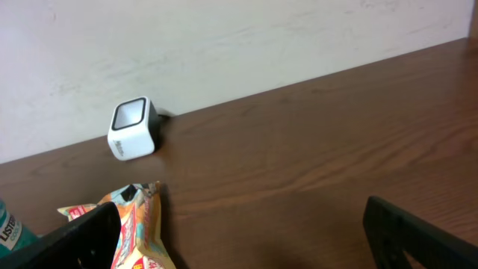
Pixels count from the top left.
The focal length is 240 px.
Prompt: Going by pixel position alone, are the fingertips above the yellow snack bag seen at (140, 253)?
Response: Yes.

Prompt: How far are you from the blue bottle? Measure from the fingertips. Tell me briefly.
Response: That's about 32.2 centimeters.

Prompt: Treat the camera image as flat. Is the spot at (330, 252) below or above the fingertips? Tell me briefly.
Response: In the camera image, the spot at (330, 252) is below the fingertips.

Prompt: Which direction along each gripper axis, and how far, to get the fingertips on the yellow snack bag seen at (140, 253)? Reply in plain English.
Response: 9.1 centimeters to the left, 12.6 centimeters down and 8.6 centimeters forward from the fingertips.

